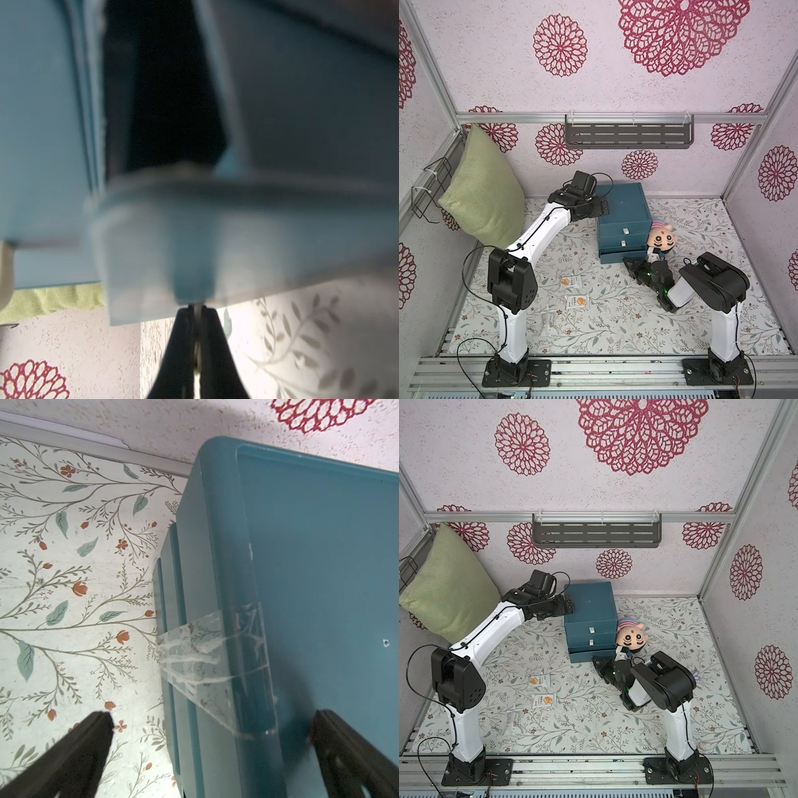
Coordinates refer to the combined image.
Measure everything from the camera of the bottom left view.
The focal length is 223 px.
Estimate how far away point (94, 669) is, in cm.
25.9
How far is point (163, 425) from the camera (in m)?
0.32
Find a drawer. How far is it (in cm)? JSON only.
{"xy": [346, 572], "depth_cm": 11.8}
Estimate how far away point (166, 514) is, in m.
0.32
